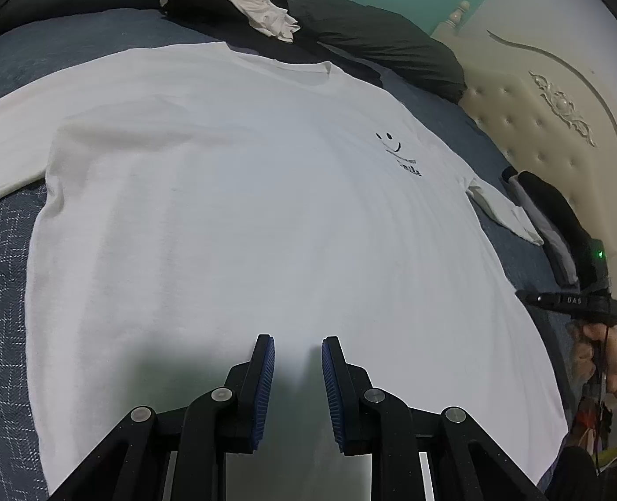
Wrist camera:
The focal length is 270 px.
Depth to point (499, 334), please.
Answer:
21.4 centimetres
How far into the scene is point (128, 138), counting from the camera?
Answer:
13.0 centimetres
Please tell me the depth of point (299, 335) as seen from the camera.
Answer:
12.5 centimetres
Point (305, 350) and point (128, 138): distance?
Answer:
16.0 centimetres
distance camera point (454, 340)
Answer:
17.6 centimetres
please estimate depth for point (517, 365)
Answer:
20.3 centimetres
